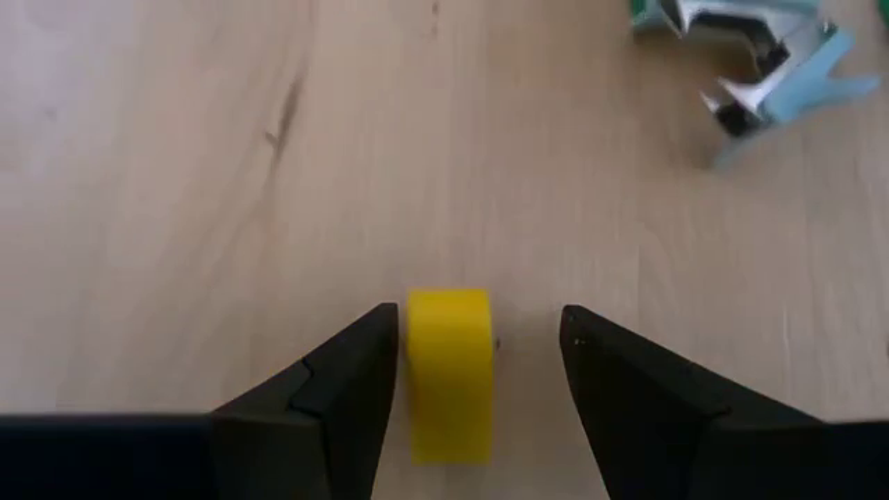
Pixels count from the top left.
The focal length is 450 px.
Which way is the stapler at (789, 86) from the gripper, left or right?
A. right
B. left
A
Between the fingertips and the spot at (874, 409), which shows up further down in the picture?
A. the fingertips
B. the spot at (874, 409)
B
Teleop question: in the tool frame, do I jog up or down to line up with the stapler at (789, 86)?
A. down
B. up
B
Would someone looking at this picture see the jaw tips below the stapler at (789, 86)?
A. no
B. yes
B
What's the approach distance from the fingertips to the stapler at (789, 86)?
1.9 centimetres
